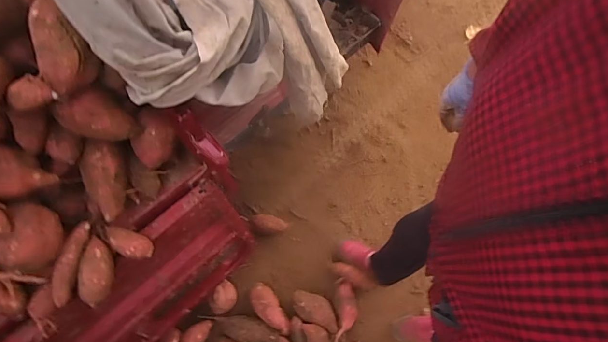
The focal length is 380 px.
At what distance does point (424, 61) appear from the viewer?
174.2 cm

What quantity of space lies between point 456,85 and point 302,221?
36.61 inches

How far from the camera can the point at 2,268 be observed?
68.9 cm

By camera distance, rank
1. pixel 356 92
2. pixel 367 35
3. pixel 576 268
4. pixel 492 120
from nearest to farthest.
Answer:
pixel 576 268 → pixel 492 120 → pixel 367 35 → pixel 356 92

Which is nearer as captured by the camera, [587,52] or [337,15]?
[587,52]

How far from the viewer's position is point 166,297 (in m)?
1.036

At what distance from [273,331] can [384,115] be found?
38.45 inches

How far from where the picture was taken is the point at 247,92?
78.1 centimetres

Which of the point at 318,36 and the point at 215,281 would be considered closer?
the point at 318,36

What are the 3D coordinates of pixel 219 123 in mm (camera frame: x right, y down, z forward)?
(-262, -147, 1197)

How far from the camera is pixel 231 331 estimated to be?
124.5cm

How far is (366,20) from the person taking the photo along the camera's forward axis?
144.5 cm

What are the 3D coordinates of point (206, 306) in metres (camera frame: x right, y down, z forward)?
(-0.322, 0.453, 1.263)

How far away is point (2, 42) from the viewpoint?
683 millimetres

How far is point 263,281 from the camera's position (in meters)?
1.316

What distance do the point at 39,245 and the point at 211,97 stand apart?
418 millimetres

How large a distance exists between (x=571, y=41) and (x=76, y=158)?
2.722 feet

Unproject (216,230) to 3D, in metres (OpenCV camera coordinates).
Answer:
(-0.231, 0.158, 1.012)

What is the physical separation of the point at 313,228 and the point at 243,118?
19.26 inches

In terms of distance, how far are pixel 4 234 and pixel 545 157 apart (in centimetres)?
81.8

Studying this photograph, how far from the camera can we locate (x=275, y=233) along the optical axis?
4.571ft

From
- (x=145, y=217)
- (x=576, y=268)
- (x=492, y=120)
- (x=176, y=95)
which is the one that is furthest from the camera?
(x=145, y=217)

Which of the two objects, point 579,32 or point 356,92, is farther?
point 356,92
